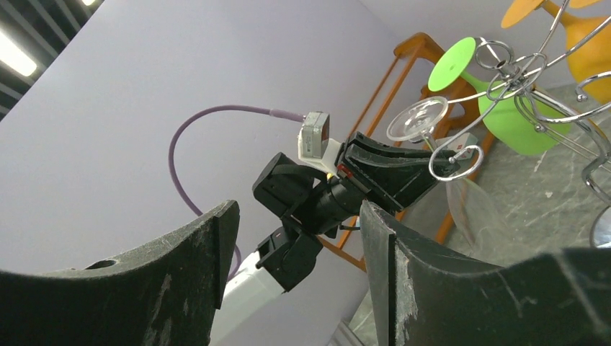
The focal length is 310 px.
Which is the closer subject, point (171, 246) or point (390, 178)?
point (171, 246)

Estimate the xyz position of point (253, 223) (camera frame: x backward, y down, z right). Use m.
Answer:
(-0.742, 0.122, -0.137)

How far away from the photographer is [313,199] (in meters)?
0.412

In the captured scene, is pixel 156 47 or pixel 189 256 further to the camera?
pixel 156 47

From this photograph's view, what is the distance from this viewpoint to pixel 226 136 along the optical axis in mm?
720

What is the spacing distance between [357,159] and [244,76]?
0.480 metres

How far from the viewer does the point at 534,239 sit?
524 mm

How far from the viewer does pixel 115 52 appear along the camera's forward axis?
0.649m

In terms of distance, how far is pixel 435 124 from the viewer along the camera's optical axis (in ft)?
1.054

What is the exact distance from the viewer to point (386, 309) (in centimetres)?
10.0

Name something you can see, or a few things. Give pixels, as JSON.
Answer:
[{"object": "held glass", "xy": [418, 119]}]

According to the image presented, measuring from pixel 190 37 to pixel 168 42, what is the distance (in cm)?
4.9

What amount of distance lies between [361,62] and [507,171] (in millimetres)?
431

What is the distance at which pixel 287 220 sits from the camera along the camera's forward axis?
0.415 m

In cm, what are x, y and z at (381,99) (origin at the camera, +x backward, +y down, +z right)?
(-68.9, -16.0, 15.5)

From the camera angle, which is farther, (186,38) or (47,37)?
(47,37)

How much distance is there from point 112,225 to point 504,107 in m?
0.741

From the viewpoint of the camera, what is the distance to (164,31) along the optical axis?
67.6 cm
